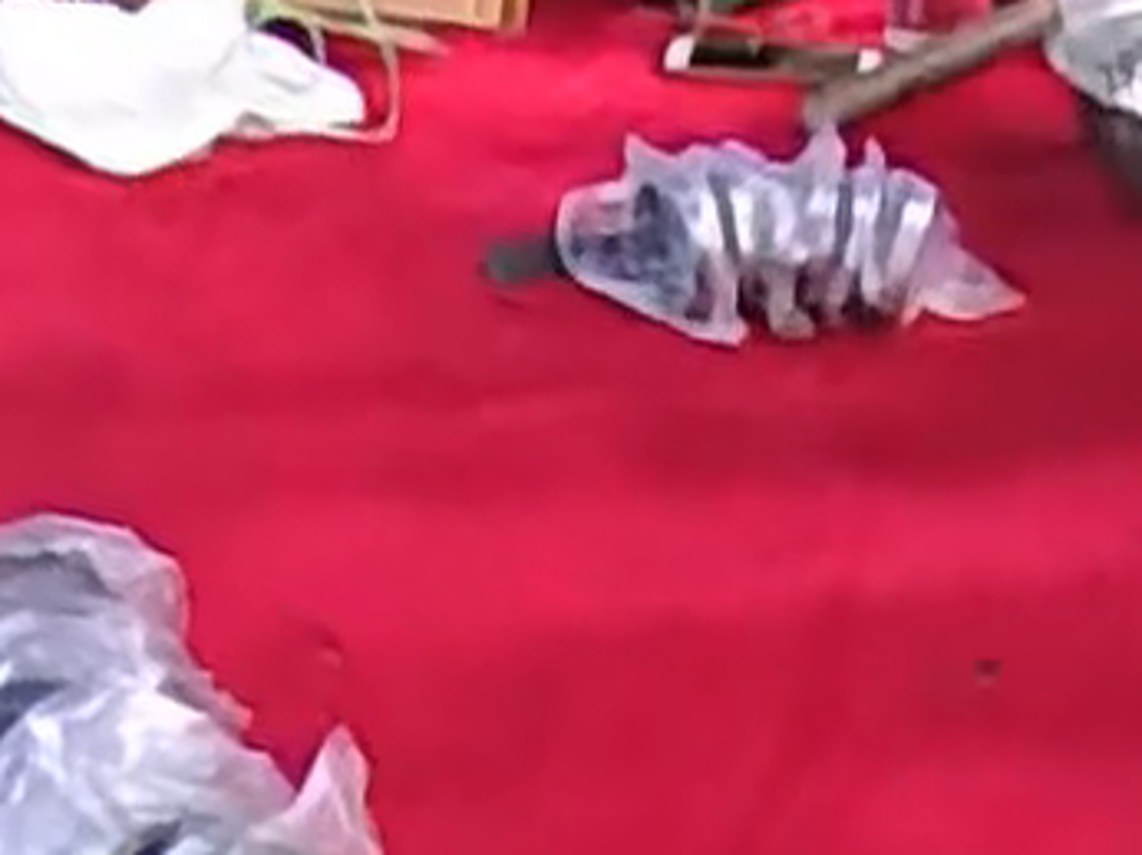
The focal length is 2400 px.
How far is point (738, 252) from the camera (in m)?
1.179
